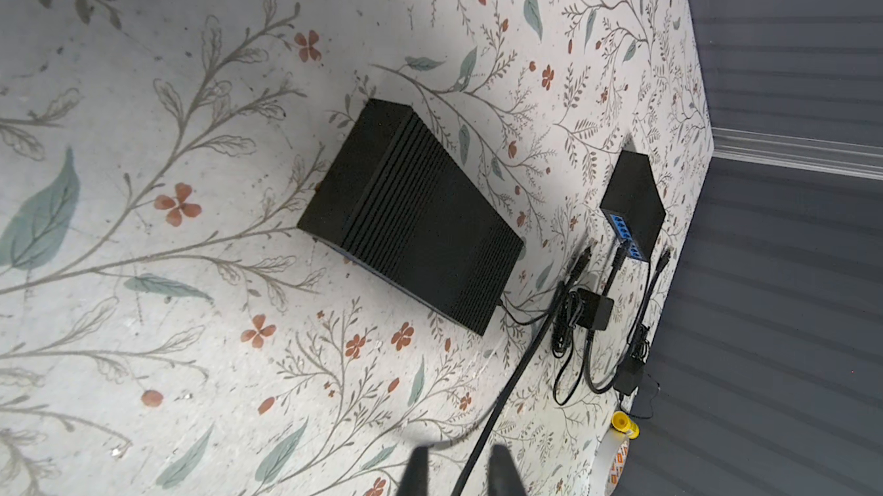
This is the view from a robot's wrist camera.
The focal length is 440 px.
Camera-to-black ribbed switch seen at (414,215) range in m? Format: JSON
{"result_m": 0.214}
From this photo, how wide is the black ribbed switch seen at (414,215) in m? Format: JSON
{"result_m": 0.065}
